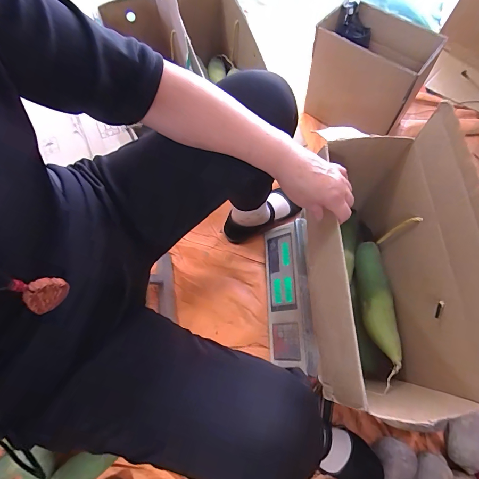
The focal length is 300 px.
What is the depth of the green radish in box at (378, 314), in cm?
53.9
